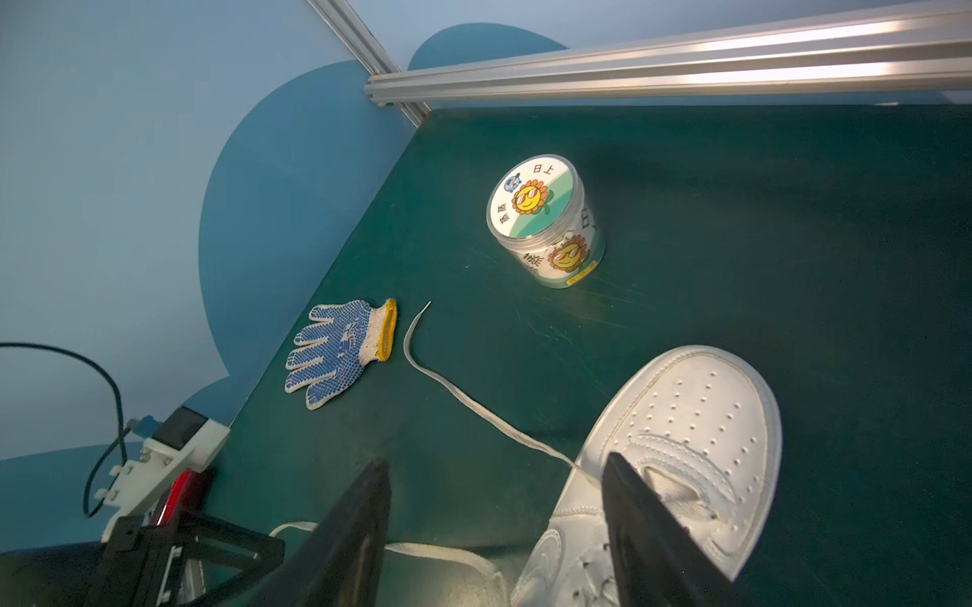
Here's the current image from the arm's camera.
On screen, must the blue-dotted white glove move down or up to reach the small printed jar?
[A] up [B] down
A

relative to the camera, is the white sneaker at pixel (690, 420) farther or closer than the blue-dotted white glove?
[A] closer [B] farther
A

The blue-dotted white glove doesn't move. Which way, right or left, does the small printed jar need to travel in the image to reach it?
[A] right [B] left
B

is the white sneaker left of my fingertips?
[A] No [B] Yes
A

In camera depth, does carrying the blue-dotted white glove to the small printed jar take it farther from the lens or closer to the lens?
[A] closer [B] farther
A

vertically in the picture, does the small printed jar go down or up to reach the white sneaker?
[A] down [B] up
A

